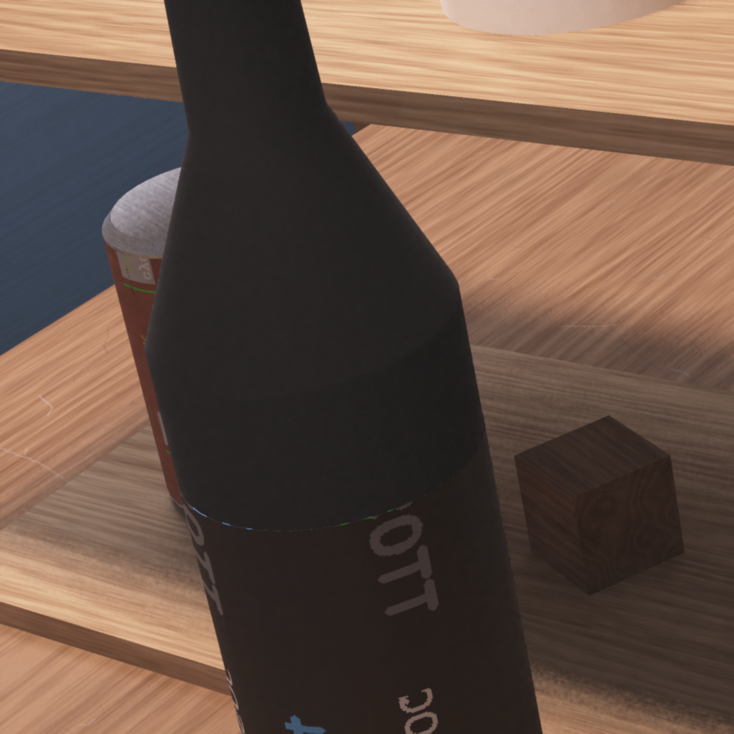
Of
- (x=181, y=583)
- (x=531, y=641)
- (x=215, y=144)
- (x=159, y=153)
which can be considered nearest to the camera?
(x=215, y=144)

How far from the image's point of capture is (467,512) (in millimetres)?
578

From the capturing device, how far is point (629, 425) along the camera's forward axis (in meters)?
0.865

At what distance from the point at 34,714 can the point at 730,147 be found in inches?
13.51

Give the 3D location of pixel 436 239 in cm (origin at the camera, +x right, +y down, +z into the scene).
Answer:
(3.0, -5.5, 106.1)

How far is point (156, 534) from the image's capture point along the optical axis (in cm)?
85.8

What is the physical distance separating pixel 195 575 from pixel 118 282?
10.3 cm

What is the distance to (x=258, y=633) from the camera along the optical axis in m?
0.584

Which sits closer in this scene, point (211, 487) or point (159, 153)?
point (211, 487)

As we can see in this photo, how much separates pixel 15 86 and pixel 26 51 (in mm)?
456

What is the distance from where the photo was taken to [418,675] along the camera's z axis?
583 millimetres

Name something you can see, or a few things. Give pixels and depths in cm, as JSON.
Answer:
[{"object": "cube", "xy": [600, 504], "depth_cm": 76.2}]

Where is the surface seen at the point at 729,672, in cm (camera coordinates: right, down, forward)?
(10.7, 9.0, 72.2)

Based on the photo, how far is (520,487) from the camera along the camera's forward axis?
2.595ft

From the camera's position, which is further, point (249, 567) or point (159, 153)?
point (159, 153)

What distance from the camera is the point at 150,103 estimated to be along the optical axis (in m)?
1.209

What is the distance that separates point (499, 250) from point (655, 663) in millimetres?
337

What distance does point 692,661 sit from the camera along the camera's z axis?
0.731 metres
